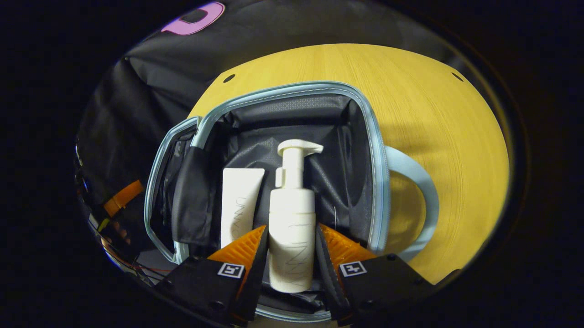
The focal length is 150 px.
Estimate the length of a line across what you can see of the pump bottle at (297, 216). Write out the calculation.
Physical size ~ 4.2 cm
Edge pixels: (269, 214), (315, 218)
Apparent size = sqrt((315 - 269)**2 + (218 - 214)**2) = 46 px
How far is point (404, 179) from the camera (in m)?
0.144
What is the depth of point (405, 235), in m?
0.119
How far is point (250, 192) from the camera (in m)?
0.177
